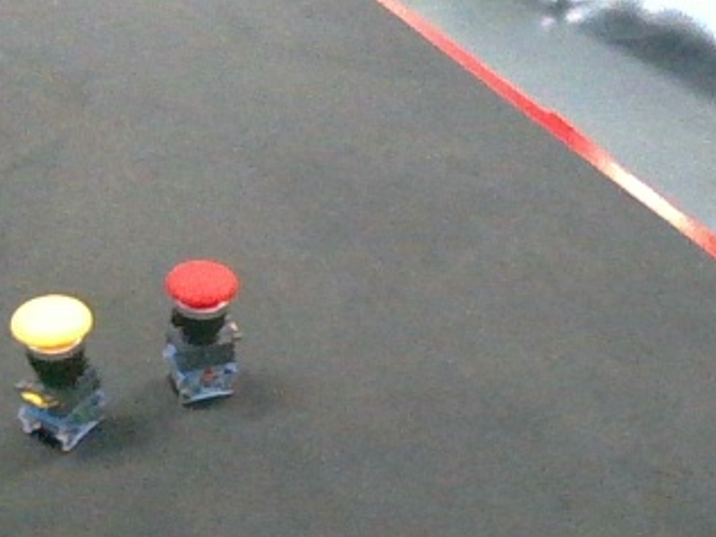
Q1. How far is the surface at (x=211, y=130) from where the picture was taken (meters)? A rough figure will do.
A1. 0.87 meters.

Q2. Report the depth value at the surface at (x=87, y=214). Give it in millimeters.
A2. 719 millimeters.

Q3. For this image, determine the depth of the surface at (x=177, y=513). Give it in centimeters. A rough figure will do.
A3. 46 centimeters.

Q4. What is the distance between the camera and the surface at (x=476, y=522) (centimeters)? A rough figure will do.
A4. 48 centimeters.

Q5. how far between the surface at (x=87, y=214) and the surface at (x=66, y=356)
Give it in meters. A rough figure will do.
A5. 0.28 meters.

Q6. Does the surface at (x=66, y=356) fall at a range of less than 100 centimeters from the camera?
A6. Yes.

